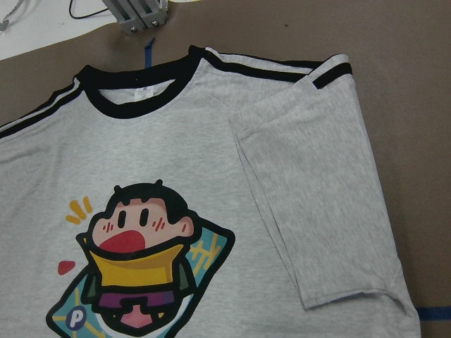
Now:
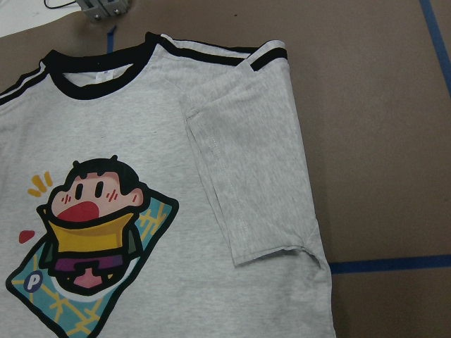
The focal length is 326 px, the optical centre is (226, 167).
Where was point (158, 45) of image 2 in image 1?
[202, 59]
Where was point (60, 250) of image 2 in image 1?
[103, 284]
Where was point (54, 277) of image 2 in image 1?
[99, 314]
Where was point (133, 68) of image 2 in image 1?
[176, 84]
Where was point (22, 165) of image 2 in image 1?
[58, 188]
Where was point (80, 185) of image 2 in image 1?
[123, 212]
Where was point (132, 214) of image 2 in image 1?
[182, 245]
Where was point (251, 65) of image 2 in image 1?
[314, 82]
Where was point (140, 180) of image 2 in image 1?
[189, 208]
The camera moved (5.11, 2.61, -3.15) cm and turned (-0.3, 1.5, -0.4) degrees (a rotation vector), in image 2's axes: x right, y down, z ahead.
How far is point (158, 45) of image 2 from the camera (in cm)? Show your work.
Same point in image 1: (202, 59)
Lens distortion: small
With the camera's turn undone = (202, 59) rotated by (0.3, -1.5, 0.4) degrees = (194, 57)
Parallax in x = 194 − 158 = 36 px
Pixels from centre = 194 − 226 = -32 px
Depth = (focal length × move right − pixels from centre × move ahead) / parallax = (326 × 5.11 − (-32) × (-3.15)) / 36 = (1665.86 − 100.8) / 36 = 1565.06 / 36 = 43.5 cm
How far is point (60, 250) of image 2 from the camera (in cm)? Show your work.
Same point in image 1: (103, 284)
Lens distortion: small
With the camera's turn undone = (103, 284) rotated by (0.3, -1.5, 0.4) degrees = (93, 282)
Parallax in x = 93 − 60 = 33 px
Pixels from centre = 93 − 226 = -133 px
Depth = (focal length × move right − pixels from centre × move ahead) / parallax = (326 × 5.11 − (-133) × (-3.15)) / 33 = (1665.86 − 418.95) / 33 = 1246.91 / 33 = 37.8 cm
